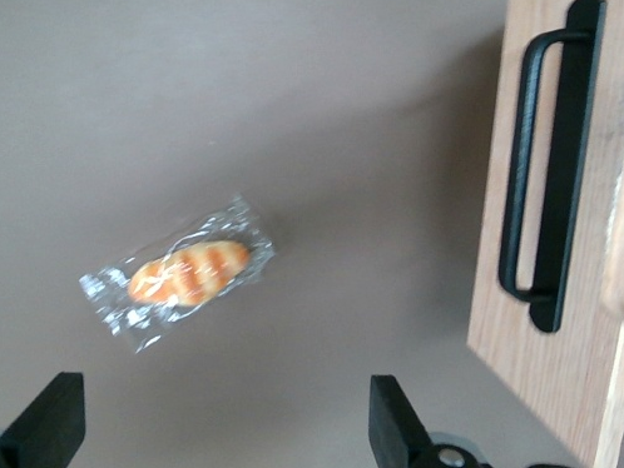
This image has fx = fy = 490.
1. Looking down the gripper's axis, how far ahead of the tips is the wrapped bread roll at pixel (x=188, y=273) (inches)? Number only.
13.1
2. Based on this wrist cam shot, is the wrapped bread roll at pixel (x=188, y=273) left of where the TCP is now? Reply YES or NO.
YES.
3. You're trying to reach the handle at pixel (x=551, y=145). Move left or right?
right
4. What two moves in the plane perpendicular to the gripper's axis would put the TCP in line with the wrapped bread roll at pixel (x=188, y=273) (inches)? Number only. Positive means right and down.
-2.3, 3.0
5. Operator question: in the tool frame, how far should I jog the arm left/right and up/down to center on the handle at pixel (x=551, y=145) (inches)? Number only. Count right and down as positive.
8.1, -2.5
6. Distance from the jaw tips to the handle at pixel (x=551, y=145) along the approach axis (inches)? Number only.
6.5
